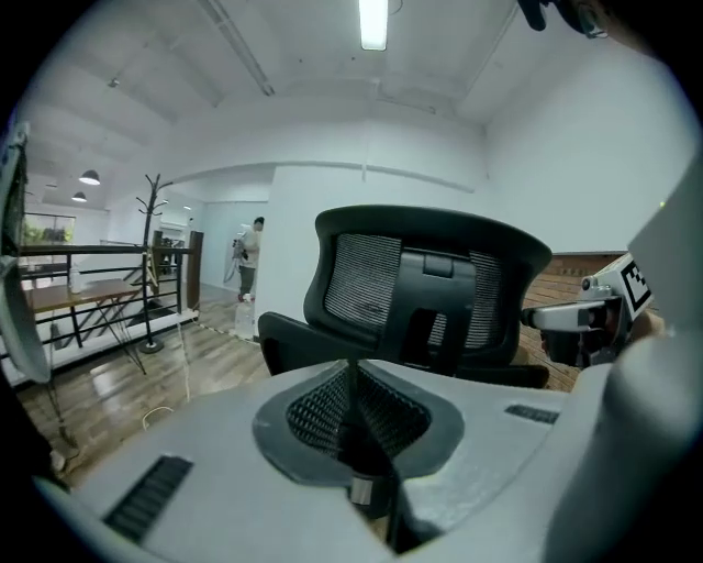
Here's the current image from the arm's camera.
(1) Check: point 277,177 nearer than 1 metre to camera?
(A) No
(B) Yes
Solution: (A) No
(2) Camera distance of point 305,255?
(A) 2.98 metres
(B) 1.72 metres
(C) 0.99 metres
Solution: (B) 1.72 metres
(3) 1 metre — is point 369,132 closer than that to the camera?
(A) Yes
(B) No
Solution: (B) No
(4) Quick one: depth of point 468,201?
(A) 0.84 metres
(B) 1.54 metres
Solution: (B) 1.54 metres
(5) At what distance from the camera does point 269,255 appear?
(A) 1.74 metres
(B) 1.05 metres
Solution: (A) 1.74 metres
